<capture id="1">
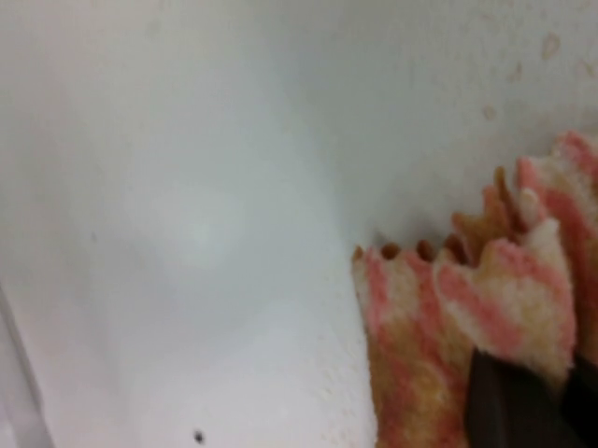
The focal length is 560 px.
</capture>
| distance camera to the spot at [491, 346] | 4.4 inches |
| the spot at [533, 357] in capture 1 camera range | 4.1 inches |
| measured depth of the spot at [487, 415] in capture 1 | 4.0 inches |
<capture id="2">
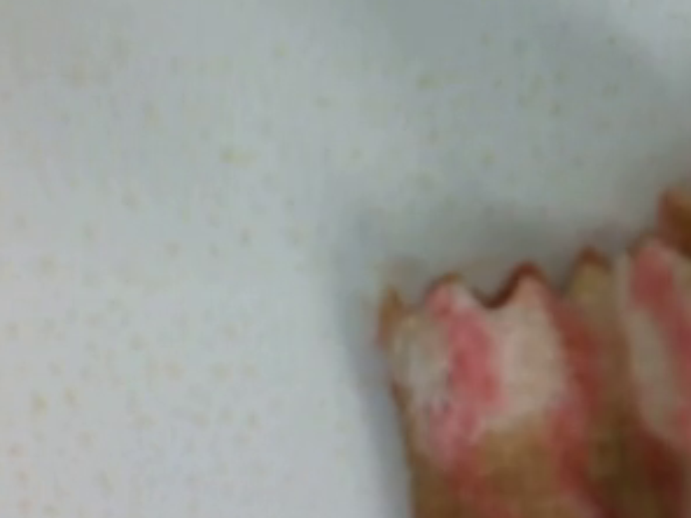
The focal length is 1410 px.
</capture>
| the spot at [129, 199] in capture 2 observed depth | 9.0 inches |
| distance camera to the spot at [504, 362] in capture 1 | 4.1 inches |
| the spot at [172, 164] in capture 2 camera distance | 9.0 inches |
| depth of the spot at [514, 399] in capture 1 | 3.6 inches |
